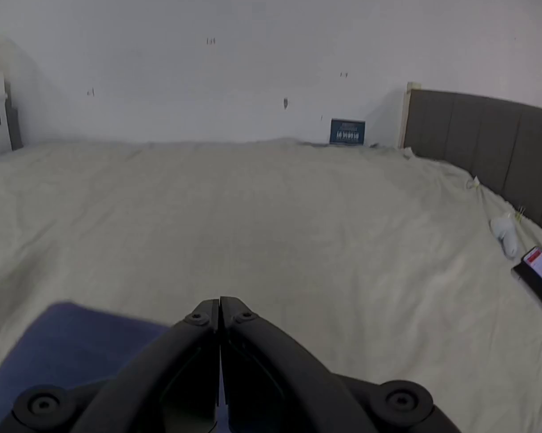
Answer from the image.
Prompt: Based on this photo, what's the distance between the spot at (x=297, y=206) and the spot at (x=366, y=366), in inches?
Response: 13.0 in

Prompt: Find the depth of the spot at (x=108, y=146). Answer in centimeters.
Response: 88.7 cm

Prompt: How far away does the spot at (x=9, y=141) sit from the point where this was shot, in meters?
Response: 0.859 m

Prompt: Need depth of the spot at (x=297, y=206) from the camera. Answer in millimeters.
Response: 498 mm

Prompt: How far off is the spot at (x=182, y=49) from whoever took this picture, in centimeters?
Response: 90.9 cm

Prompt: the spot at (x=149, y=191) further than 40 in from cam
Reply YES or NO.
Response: NO

